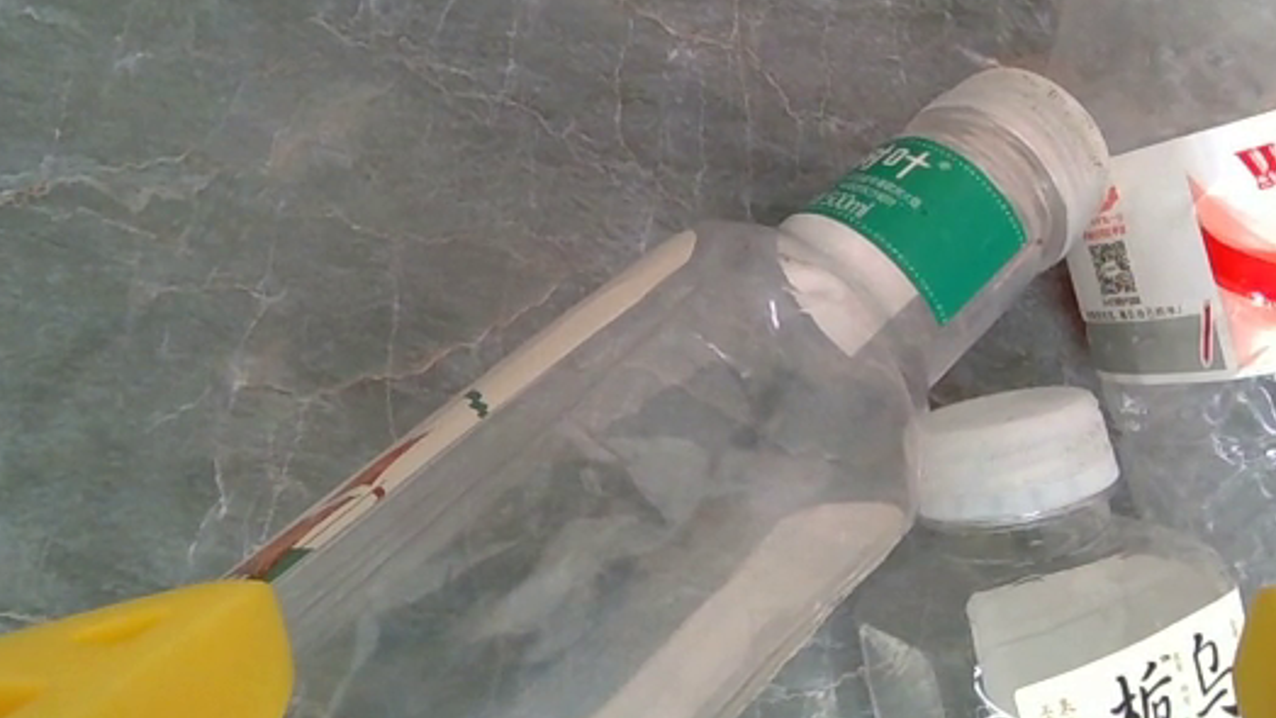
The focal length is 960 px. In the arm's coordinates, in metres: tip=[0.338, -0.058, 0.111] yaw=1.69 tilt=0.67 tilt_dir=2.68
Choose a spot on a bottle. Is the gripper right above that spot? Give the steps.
Bottle: at (529, 631)
Going straight down, the gripper lands at: (636, 550)
Error right in the image ≈ -0.014 m
Error up in the image ≈ -0.009 m
Image right, in the arm's axes = (cos(yaw), sin(yaw)) = (cos(1.69), sin(1.69)) = (-0.119, 0.993)
Image up, in the arm's axes = (-sin(yaw), cos(yaw)) = (-0.993, -0.119)
Move = error right × image right + error up × image up = -0.014 × (-0.119, 0.993) + (-0.009) × (-0.993, -0.119) = (0.011, -0.013) m
New position = tip + move = (0.338, -0.058) + (0.011, -0.013) = (0.349, -0.071) m
Length of the move = √(0.011² + (-0.013)²) = 0.017 m
Lined up (within 0.02 m)? 0.017 < 0.02, so yes
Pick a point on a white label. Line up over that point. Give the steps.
White label: at (1255, 247)
Going straight down, the gripper lands at: (636, 550)
Error right in the image ≈ 0.121 m
Error up in the image ≈ 0.047 m
Image right, in the arm's axes = (cos(yaw), sin(yaw)) = (cos(1.69), sin(1.69)) = (-0.119, 0.993)
Image up, in the arm's axes = (-sin(yaw), cos(yaw)) = (-0.993, -0.119)
Move = error right × image right + error up × image up = 0.121 × (-0.119, 0.993) + 0.047 × (-0.993, -0.119) = (-0.061, 0.115) m
New position = tip + move = (0.338, -0.058) + (-0.061, 0.115) = (0.277, 0.057) m
Length of the move = √((-0.061)² + 0.115²) = 0.130 m
Lined up to begin with (within 0.02 m)? 0.130 ≥ 0.02, so no
